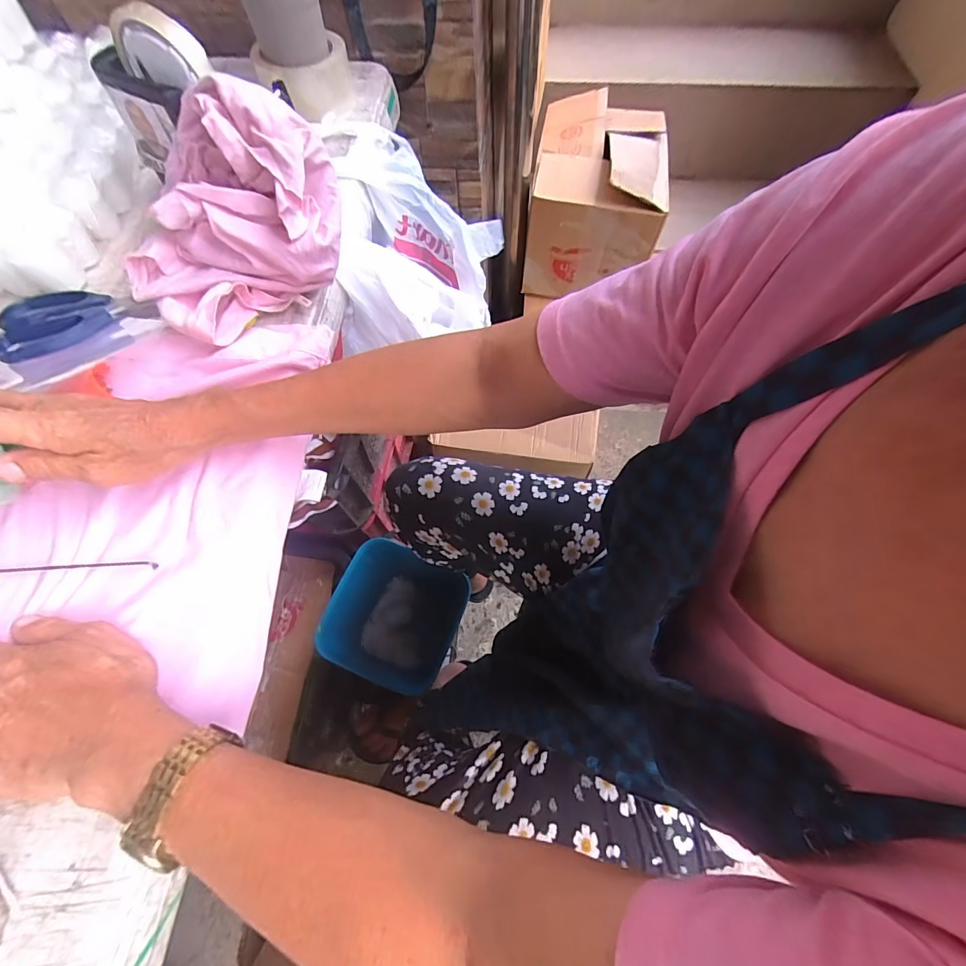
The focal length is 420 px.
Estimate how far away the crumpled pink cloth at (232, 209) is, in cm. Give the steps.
Edge pixels: (285, 103), (203, 342)
Real size ≈ 20.5 cm
Size in pixels = √((285 - 203)² + (342 - 103)²) = 253 px
Depth = focal length · real size / size in pixels = 420 · 20.5 / 253 = 34.0 cm
